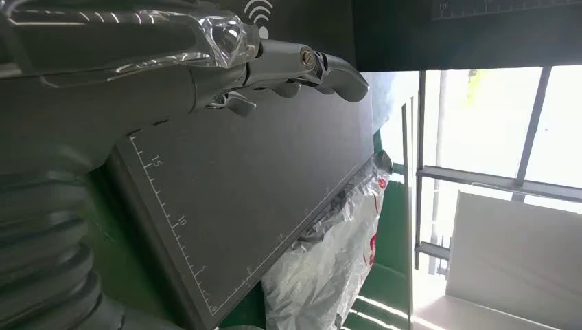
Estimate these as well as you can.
Prompt: Estimate the real-world distance between pixel column 432, row 27 and pixel column 533, row 42. In centimetres, please. Round it. Use a full sentence.
Response: The real-world distance between pixel column 432, row 27 and pixel column 533, row 42 is approximately 8 centimeters.

Prompt: how far away is pixel column 432, row 27 from the camera in this shot
In centimetres, please. Round it. Use a full sentence.
Response: The scene depth at pixel column 432, row 27 is 28 centimeters.

Prompt: Quick one: pixel column 515, row 39 nearer the lens than pixel column 425, row 54? True or false?
Response: true

Prompt: Which is the more faraway one, pixel column 384, row 58 or pixel column 490, row 20? Use a full sentence.
Response: Of pixel column 384, row 58 and pixel column 490, row 20, the more distant from the viewpoint is pixel column 384, row 58.

Prompt: What is the depth value of pixel column 533, row 42? In centimetres, please. Round it. Use a full sentence.
Response: The scene depth at pixel column 533, row 42 is 24 centimeters.

Prompt: Along the viewing direction, how far away is pixel column 511, row 52? In centimetres, please. Round it. Use a full sentence.
Response: Pixel column 511, row 52 appears at a camera distance of 25 centimeters.

